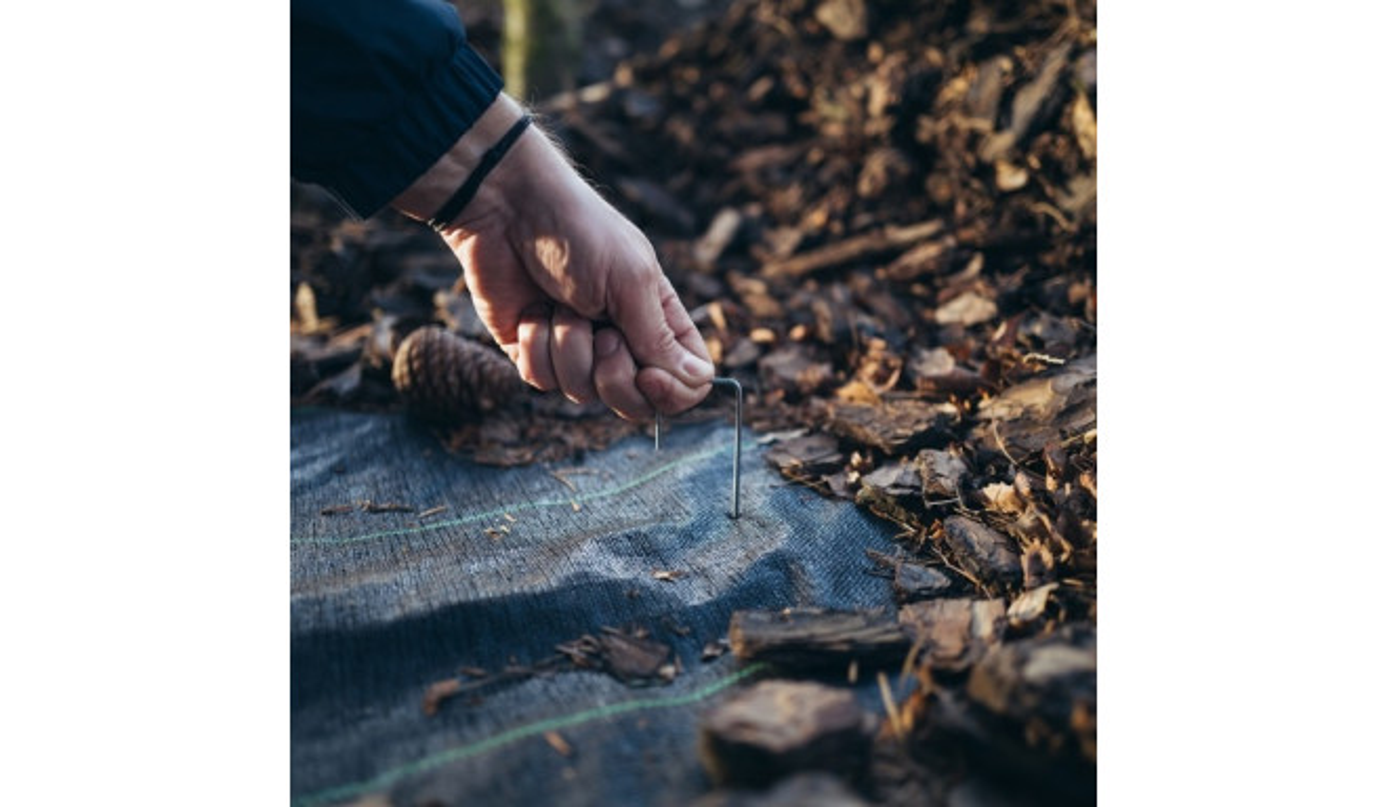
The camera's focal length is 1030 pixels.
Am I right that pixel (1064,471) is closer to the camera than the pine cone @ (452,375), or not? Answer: Yes.
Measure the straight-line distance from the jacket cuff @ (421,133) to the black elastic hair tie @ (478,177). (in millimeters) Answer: 32 millimeters.
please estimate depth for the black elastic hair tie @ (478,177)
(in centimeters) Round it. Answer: 46 centimeters.
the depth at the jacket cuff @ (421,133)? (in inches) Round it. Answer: 17 inches.
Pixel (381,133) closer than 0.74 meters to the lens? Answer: Yes.
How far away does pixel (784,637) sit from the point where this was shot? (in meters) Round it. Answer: 0.38 meters.
